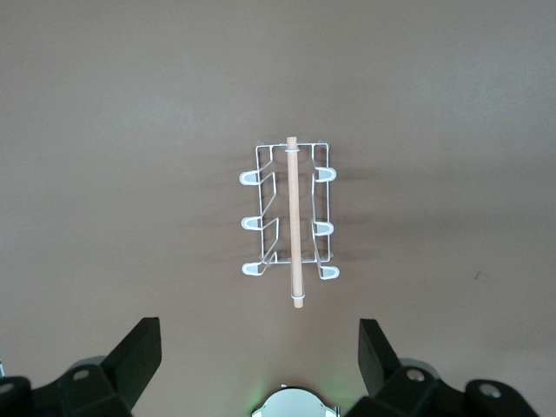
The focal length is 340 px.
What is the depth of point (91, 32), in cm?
60.1
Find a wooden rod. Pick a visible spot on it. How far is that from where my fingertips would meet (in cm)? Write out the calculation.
Where the fingertips would meet: at (259, 339), depth ≈ 16.4 cm
Wooden rod: at (292, 149), depth ≈ 45.4 cm
Forward = object depth - fingertip depth = 45.4 - 16.4 = 29.0 cm
Right of the fingertips ≈ 2.6 cm
Down from the fingertips ≈ -14.6 cm
Straight-line distance = √(forward² + right² + down²) = √(29.0² + 2.6² + (-14.6)²) = 32.6 cm
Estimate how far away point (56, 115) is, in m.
0.634
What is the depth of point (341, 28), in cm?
58.4
